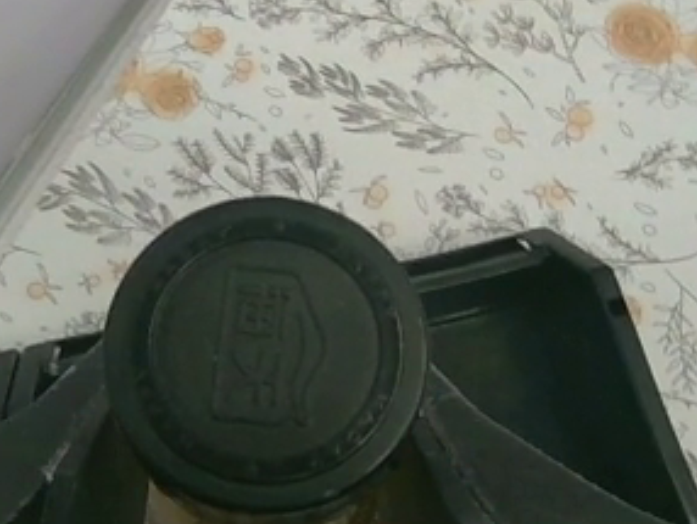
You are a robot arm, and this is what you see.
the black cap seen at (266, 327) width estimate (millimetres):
35
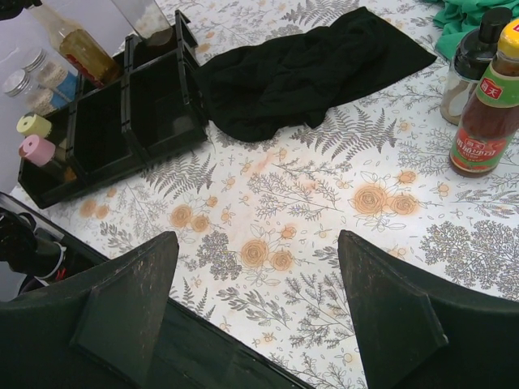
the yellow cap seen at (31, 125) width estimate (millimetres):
40
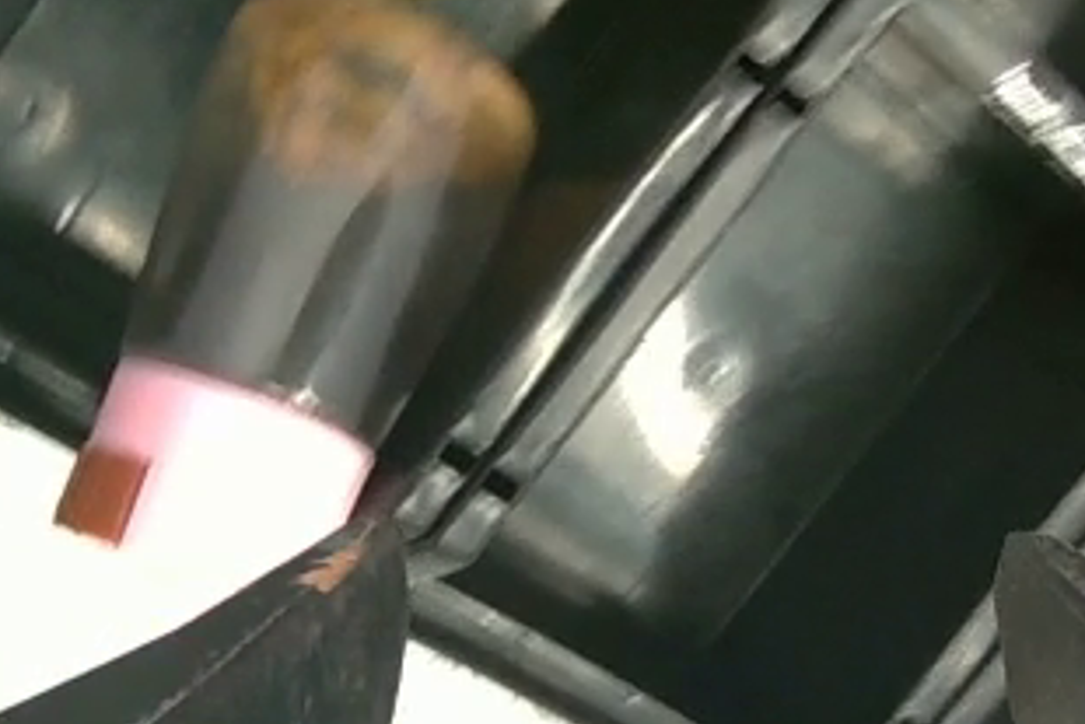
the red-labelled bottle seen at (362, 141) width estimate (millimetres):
53
